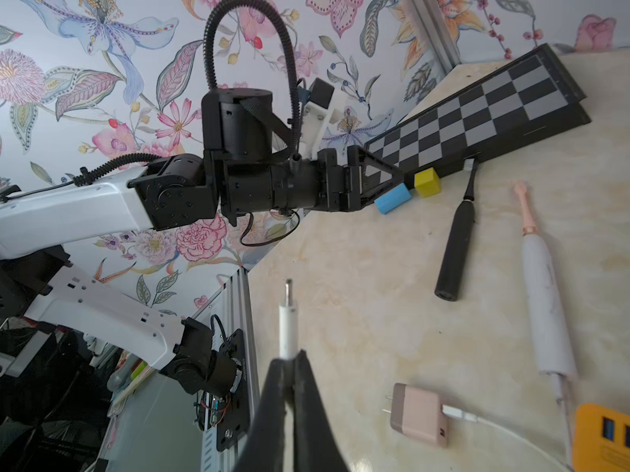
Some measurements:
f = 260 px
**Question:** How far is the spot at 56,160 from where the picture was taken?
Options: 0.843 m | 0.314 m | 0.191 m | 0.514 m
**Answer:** 0.514 m

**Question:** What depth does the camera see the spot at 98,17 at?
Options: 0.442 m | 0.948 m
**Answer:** 0.442 m

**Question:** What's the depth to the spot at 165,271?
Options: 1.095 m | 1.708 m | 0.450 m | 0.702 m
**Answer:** 0.702 m

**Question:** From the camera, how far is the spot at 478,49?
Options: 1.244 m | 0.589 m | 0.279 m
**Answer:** 0.589 m

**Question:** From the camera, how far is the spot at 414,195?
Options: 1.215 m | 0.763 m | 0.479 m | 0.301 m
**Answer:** 0.479 m

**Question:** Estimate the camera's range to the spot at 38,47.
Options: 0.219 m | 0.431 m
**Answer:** 0.431 m

